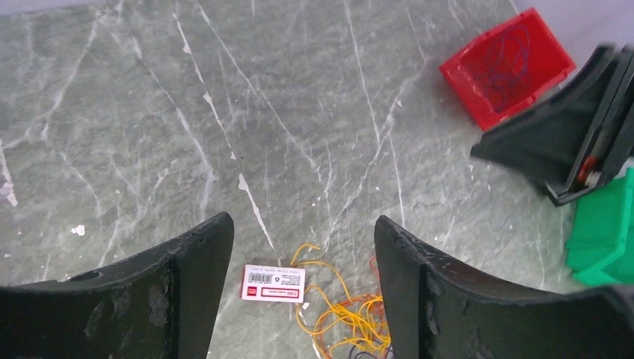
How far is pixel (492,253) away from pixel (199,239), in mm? Just about 473 mm.
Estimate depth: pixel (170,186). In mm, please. Estimated at 374 mm.
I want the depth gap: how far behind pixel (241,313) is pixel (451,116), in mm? Looks like 148 mm.
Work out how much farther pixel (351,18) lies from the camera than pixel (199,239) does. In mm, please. 398 mm more distance.
